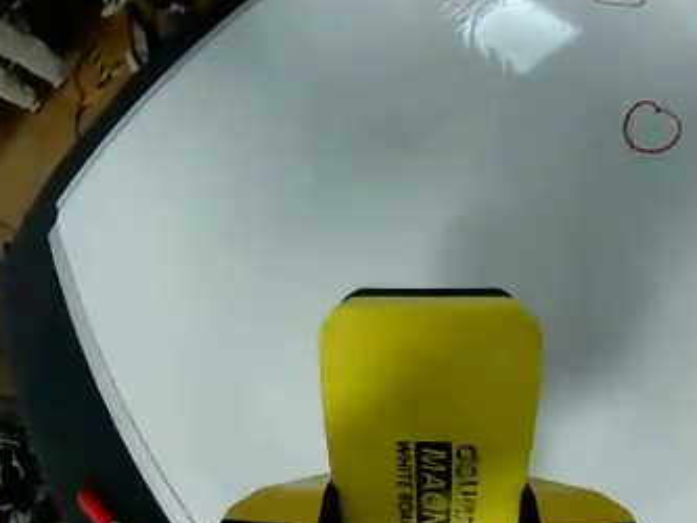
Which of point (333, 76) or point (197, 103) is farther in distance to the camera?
point (197, 103)

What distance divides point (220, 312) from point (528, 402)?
198 millimetres

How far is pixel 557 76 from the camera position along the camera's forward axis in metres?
0.219

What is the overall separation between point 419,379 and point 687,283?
165 mm

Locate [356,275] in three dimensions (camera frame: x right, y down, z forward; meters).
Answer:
(0.004, 0.007, 0.225)

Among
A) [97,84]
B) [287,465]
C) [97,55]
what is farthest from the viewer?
[97,55]

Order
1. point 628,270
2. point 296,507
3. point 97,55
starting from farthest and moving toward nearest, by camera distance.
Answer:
1. point 97,55
2. point 628,270
3. point 296,507

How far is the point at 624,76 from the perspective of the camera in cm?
20.5

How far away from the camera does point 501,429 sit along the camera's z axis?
0.086 meters

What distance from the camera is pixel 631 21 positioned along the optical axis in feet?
0.700

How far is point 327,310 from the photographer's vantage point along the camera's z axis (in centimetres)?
22.5

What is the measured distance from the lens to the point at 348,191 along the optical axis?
241 millimetres

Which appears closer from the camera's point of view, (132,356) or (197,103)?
(132,356)

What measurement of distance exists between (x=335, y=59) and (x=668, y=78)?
213 millimetres

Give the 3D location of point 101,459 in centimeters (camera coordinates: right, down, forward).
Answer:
(-18.6, 13.5, 26.1)

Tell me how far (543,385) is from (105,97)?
222.8cm

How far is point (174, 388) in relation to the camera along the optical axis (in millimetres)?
246

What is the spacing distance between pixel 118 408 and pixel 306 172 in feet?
0.655

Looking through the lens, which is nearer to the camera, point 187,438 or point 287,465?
point 287,465

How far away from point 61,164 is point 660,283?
0.500 metres

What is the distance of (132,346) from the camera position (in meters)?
0.268

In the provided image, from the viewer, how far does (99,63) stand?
1957 millimetres

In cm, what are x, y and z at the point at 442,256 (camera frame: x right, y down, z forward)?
(4.6, -0.3, 21.2)
